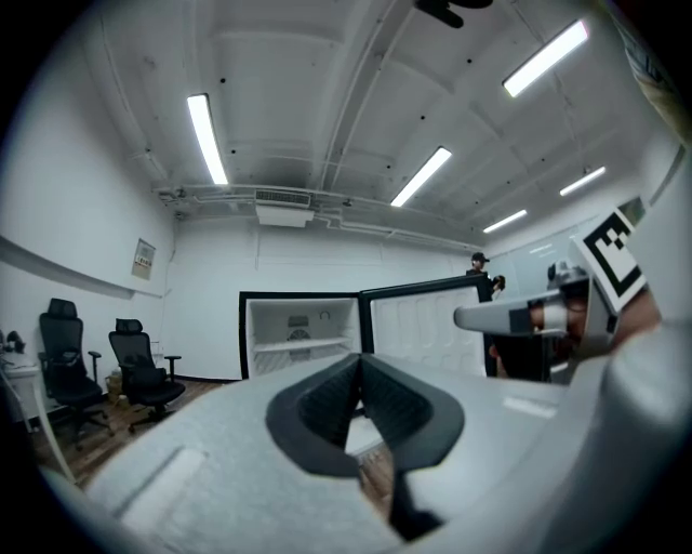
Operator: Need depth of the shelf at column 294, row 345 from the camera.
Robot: ~0.62 m
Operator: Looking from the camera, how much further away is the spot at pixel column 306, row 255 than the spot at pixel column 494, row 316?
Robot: ~2.94 m
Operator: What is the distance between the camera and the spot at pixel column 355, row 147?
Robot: ~2.13 m
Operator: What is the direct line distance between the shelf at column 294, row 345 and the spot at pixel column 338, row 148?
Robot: ~2.56 m
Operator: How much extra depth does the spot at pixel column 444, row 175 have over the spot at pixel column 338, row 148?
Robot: ~0.65 m
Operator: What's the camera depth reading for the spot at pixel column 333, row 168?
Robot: ~2.35 m
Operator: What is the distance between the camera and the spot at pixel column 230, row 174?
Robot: ~2.11 m
